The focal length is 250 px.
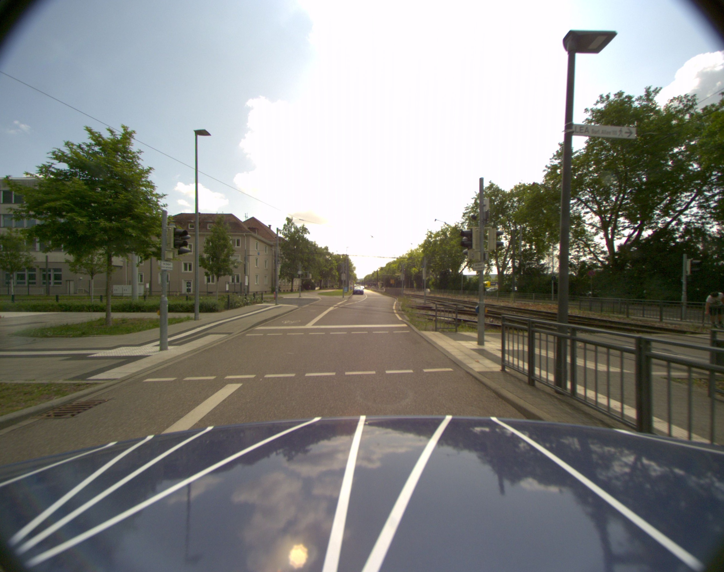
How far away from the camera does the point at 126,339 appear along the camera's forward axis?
8239 mm

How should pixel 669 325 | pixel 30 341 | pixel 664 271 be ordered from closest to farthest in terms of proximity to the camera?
pixel 30 341
pixel 669 325
pixel 664 271

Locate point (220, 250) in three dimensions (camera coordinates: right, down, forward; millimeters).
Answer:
(-10136, -2708, 18009)

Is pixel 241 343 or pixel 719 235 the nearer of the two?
pixel 241 343

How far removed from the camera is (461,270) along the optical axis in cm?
6372

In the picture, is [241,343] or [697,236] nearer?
[241,343]

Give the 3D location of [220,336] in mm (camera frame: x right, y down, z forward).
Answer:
(-4834, 1614, 8579)

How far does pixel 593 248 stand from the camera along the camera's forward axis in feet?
103

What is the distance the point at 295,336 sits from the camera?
873 centimetres

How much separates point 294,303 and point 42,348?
619 inches

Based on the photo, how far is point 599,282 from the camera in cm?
2707

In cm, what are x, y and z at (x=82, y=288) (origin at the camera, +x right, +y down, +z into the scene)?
(-4560, -13, 4123)

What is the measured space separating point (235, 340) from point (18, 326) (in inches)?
385

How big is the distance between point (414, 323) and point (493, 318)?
465 centimetres

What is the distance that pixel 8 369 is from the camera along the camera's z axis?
17.7ft

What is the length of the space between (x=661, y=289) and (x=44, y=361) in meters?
35.7

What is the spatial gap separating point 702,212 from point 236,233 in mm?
50772

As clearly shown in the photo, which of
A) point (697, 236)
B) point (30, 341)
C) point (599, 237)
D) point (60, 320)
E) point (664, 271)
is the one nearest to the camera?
point (30, 341)

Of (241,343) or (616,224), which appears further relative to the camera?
(616,224)

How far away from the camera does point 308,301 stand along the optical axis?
2578cm

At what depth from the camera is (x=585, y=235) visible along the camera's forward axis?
96.5ft

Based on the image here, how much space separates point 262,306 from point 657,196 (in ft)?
113

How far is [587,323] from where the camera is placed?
33.0 feet
